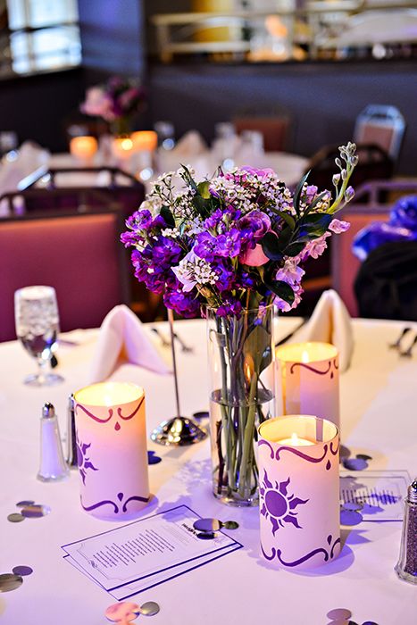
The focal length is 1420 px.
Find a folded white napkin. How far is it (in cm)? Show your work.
Position in the image: (123, 345)
Opposite edges: (97, 343), (156, 350)
Span in pixels = sqrt((156 - 97)^2 + (350 - 343)^2) = 59 px
Real span: about 9.4 cm
Depth = focal length * real span / span in pixels = 1420 * 9.4 / 59 = 226.2 cm
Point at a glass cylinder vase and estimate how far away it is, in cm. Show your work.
Position in the image: (238, 397)
Opposite edges: (233, 504), (244, 310)
Span in pixels = sqrt((244 - 233)^2 + (504 - 310)^2) = 194 px
Real span: about 23.8 cm
Depth = focal length * real span / span in pixels = 1420 * 23.8 / 194 = 174.2 cm
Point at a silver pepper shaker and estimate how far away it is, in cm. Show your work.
Position in the image: (51, 447)
Opposite edges: (47, 403), (54, 480)
Span in pixels = sqrt((54 - 47)^2 + (480 - 403)^2) = 77 px
Real span: about 10.3 cm
Depth = focal length * real span / span in pixels = 1420 * 10.3 / 77 = 189.9 cm
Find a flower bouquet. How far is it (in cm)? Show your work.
Position in the image: (234, 285)
Opposite edges: (229, 502), (242, 167)
Span in pixels = sqrt((242 - 229)^2 + (502 - 167)^2) = 335 px
Real span: about 39.8 cm
Depth = focal length * real span / span in pixels = 1420 * 39.8 / 335 = 168.7 cm
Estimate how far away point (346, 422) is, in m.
2.021
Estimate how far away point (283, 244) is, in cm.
165.6
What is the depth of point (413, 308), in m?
2.637
